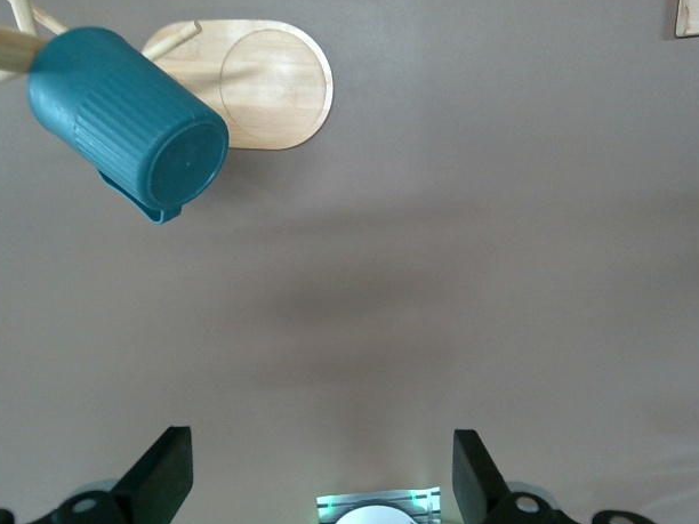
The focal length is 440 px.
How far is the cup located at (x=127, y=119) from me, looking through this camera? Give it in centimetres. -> 25.7 cm
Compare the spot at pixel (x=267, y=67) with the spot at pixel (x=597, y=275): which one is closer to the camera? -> the spot at pixel (x=267, y=67)
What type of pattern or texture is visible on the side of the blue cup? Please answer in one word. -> Ribbed
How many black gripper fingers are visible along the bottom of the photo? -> Two black gripper fingers are visible.
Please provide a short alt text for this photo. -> A blue cup hangs from a wooden rack above a plain grey surface, with two black gripper fingers at the bottom edge.
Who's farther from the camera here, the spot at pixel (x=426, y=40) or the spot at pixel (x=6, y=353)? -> the spot at pixel (x=6, y=353)
